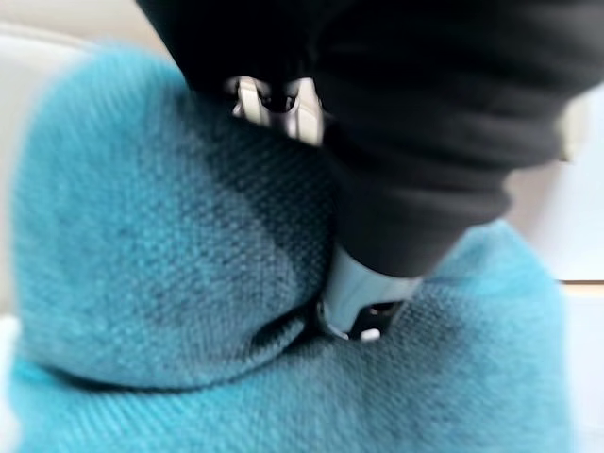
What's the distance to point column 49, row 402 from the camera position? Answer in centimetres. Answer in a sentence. The range from the camera to point column 49, row 402 is 6.7 centimetres.
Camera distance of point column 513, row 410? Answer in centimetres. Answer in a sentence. The range from the camera to point column 513, row 410 is 7.8 centimetres.
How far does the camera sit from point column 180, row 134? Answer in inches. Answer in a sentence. From the lens, point column 180, row 134 is about 2.6 inches away.
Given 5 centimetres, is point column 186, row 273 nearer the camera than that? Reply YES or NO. NO.
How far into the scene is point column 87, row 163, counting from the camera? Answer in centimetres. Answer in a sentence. In this image, the depth of point column 87, row 163 is roughly 6.2 centimetres.
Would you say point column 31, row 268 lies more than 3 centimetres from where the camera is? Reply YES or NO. YES.
